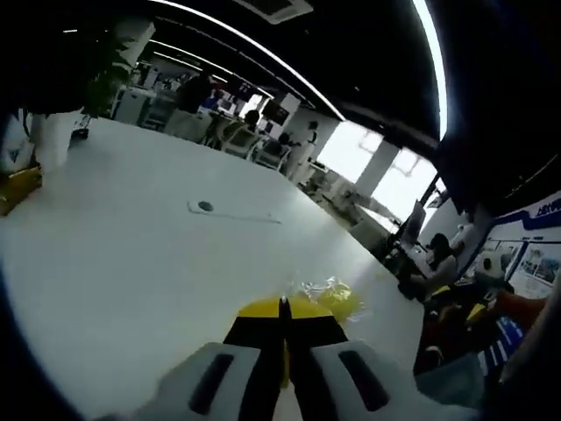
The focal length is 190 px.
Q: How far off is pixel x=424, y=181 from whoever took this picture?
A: 368.3 cm
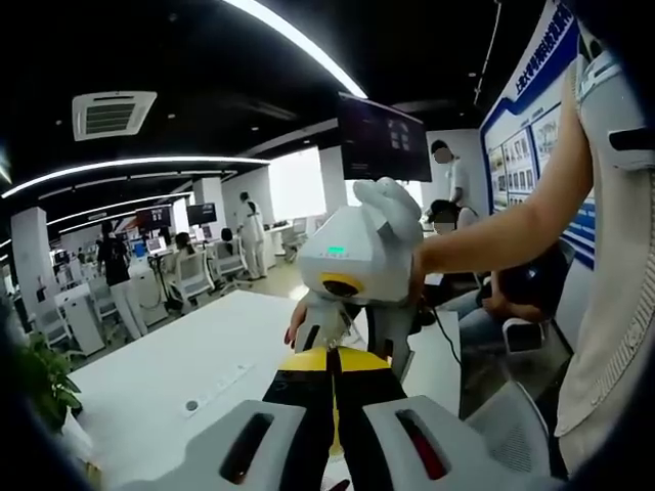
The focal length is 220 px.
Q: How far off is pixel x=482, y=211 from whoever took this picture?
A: 362.0 cm
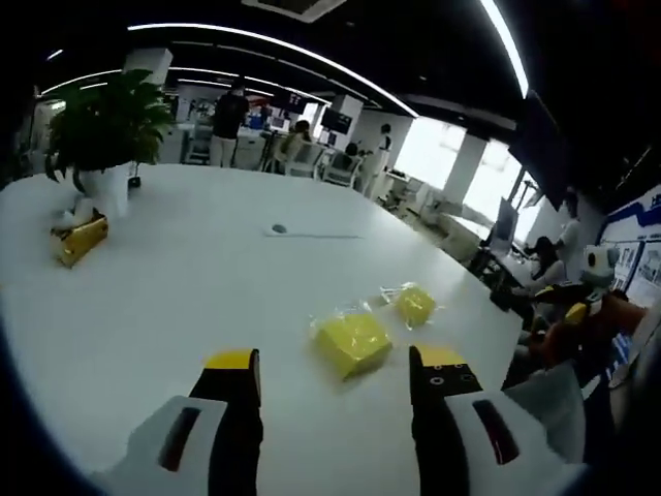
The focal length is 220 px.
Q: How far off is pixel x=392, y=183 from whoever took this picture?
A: 461.9 cm
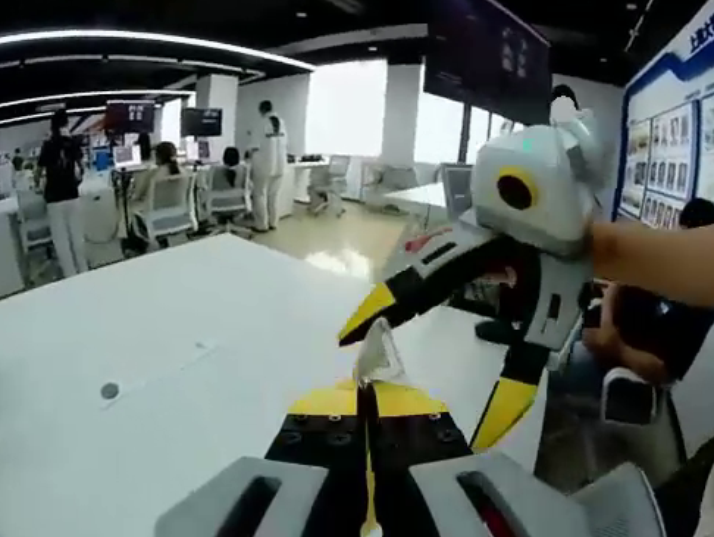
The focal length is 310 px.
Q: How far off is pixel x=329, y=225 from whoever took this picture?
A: 413.7 cm
